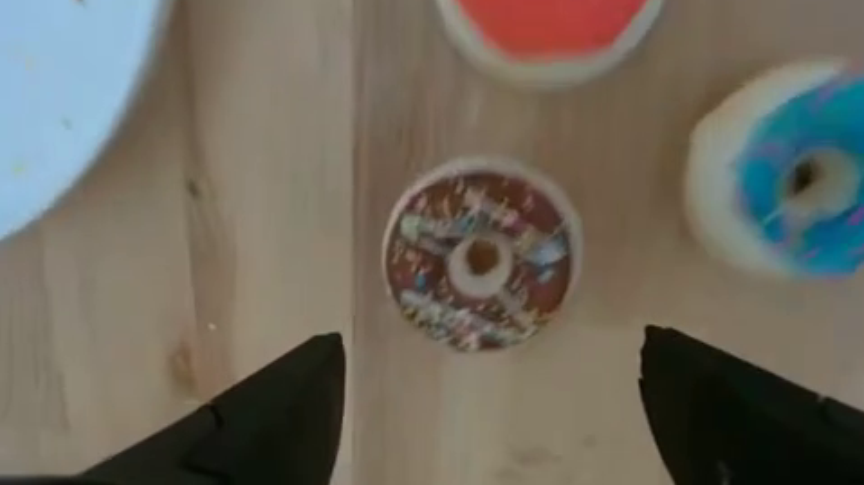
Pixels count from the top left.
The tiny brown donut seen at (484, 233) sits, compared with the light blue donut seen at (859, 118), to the left in the photo.
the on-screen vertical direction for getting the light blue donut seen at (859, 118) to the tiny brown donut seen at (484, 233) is down
